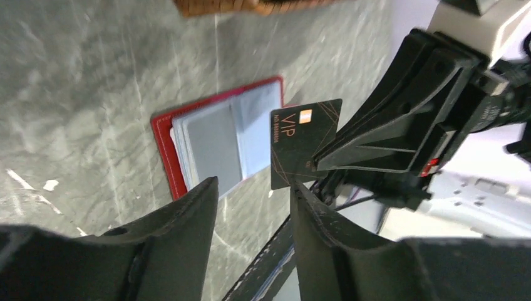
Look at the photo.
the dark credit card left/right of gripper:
Right.
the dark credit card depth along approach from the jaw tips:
0.06 m.
